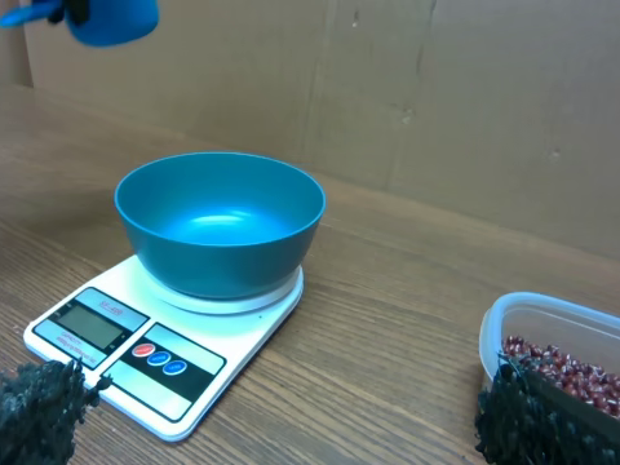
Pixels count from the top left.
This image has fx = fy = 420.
### What horizontal-and-vertical displacement aligns the gripper with the small blue scoop located at (106, 23)?
0.153 m to the left, then 0.084 m up

### Would you say the blue bowl located at (221, 211) is less than 0.2 m from the gripper's fingertips? Reply YES or NO.
NO

### How far does the display located at (92, 328) sit to either side of the jaws?
0.147 m to the left

